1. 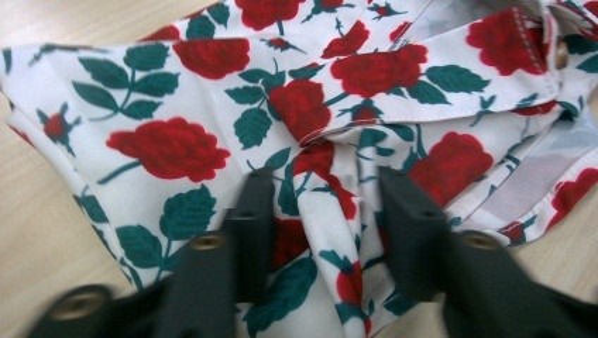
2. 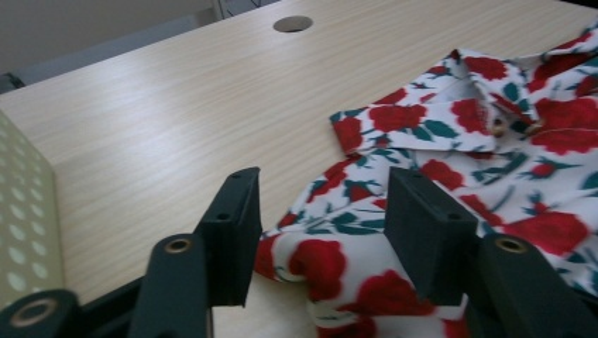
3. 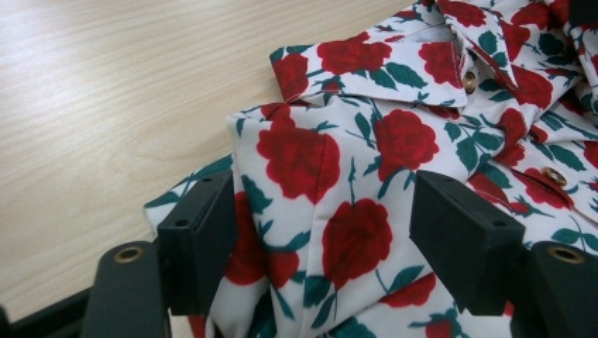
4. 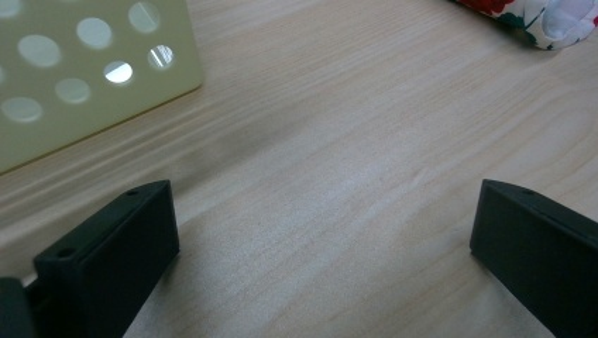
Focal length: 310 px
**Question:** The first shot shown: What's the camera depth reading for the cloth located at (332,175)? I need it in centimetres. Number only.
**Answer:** 9.6

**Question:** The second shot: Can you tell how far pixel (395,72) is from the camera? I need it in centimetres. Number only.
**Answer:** 28.1

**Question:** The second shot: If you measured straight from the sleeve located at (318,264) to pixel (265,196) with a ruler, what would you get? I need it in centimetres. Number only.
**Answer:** 7.9

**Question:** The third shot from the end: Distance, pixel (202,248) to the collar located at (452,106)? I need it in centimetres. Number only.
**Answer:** 21.2

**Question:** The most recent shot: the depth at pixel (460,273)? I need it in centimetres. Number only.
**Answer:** 9.2

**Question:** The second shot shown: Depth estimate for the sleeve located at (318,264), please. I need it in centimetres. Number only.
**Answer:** 12.7

